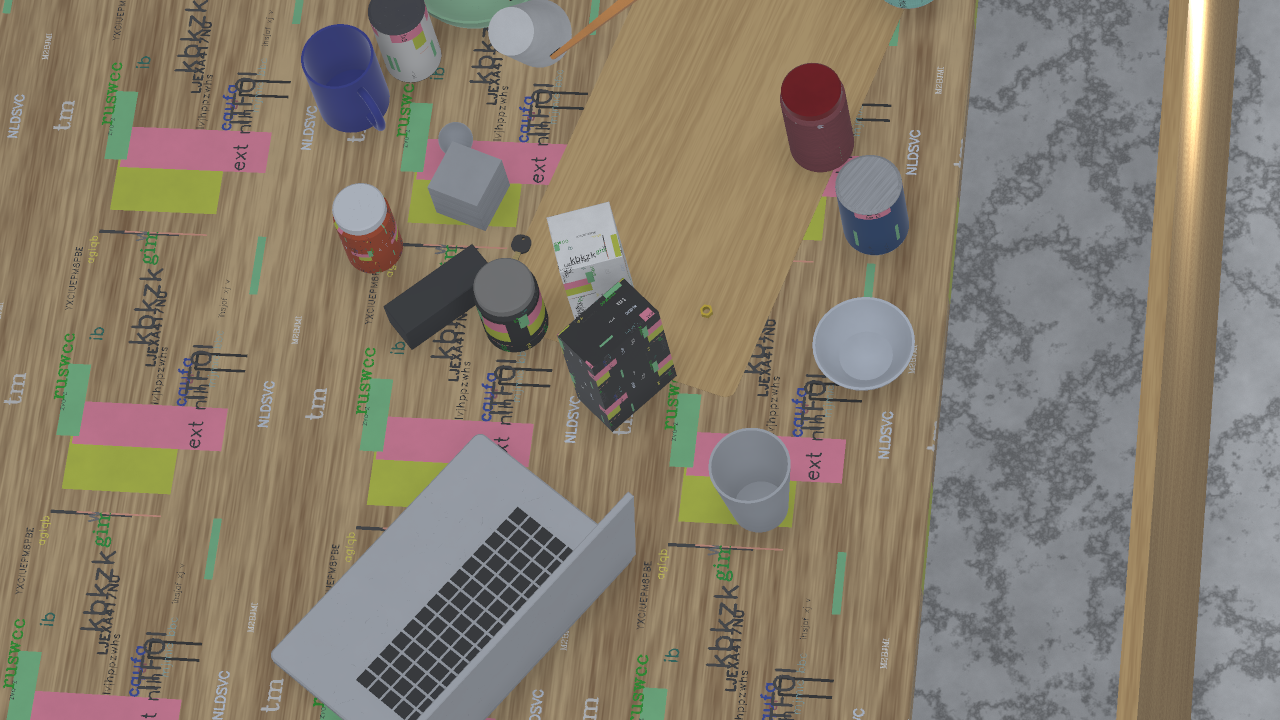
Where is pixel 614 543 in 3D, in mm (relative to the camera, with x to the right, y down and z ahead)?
(-27, 196, 5158)

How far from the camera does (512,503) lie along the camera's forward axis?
532.1 centimetres

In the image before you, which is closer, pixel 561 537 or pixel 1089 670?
pixel 561 537

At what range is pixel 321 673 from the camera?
526.5 centimetres

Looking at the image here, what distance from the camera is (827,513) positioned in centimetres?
528.2

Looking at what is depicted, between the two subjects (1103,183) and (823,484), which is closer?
(823,484)

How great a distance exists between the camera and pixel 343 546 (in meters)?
5.339

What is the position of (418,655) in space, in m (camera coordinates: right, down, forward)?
(-0.241, 0.322, 5.258)

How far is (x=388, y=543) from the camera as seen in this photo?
532.0cm

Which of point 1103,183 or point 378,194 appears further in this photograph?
point 1103,183

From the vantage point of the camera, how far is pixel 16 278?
18.153ft

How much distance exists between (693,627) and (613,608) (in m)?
0.092

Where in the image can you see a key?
[520,245]

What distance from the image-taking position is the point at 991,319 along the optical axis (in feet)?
19.939

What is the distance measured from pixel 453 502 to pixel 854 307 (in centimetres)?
49.4

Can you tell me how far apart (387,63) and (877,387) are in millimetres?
712

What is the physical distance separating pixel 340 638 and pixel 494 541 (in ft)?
0.654

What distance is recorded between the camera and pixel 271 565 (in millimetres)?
5340
